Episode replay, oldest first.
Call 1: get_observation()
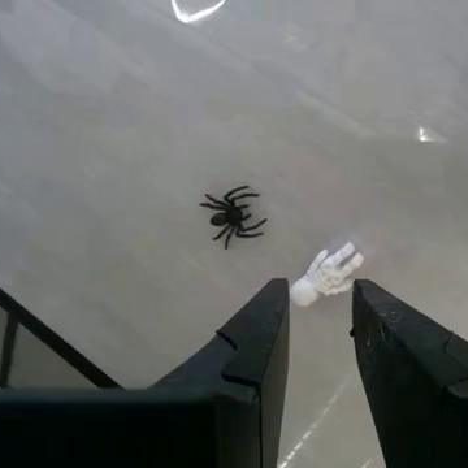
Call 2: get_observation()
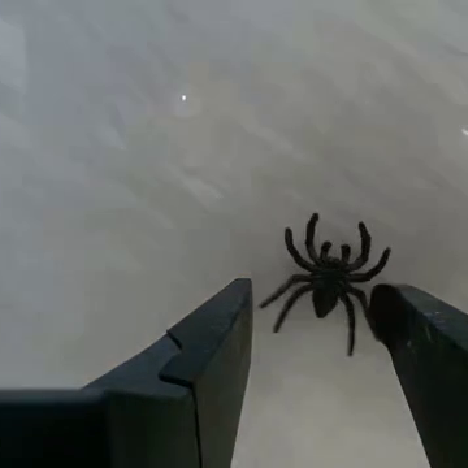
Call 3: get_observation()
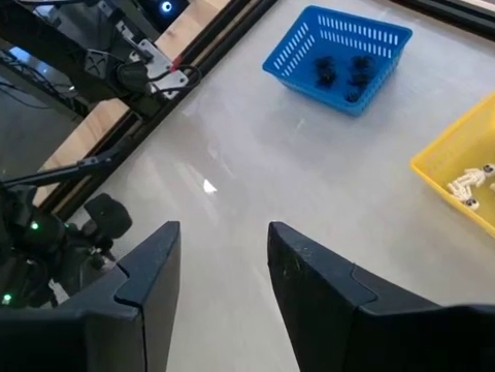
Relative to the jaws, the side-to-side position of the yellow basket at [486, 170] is 11.1 in to the right.
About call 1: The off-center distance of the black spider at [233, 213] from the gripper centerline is 1.5 in to the left.
